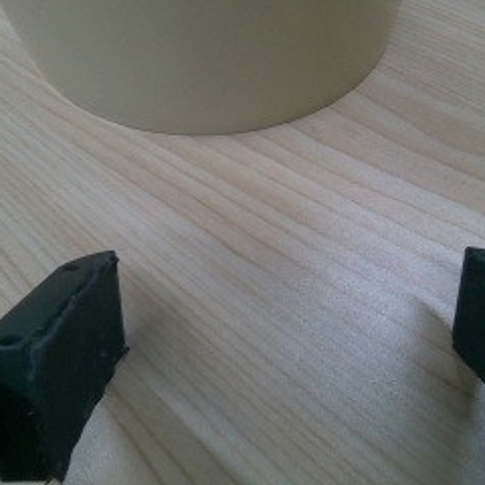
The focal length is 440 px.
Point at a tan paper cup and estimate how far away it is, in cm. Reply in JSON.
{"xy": [176, 65], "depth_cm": 11.2}
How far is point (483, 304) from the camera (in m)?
0.079
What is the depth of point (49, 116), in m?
0.137
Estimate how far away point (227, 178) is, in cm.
12.5
